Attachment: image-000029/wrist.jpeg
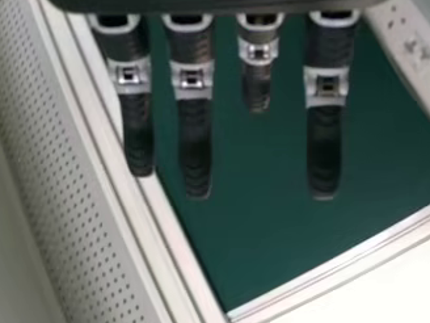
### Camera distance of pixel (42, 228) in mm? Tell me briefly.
About 1074 millimeters.

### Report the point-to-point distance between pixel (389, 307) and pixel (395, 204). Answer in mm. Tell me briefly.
~162 millimeters

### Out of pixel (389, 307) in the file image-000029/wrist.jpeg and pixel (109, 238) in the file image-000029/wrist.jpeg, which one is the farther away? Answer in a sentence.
My answer is pixel (109, 238) in the file image-000029/wrist.jpeg.

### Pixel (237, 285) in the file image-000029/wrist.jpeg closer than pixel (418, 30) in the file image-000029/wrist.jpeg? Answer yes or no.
No.

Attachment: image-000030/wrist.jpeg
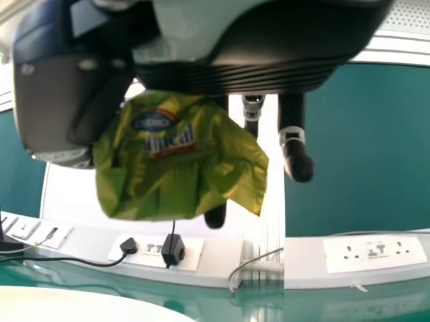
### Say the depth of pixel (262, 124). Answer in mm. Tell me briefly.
Close to 652 millimeters.

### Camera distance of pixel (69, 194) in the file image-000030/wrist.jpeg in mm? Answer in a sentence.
That's 703 millimeters.

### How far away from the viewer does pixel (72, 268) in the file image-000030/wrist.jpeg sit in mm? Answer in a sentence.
The camera is 502 millimeters from pixel (72, 268) in the file image-000030/wrist.jpeg.

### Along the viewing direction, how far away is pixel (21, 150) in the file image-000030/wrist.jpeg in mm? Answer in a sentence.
The depth is 812 millimeters.

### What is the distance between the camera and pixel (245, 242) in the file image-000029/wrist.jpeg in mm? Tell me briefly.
Somewhere near 850 millimeters.

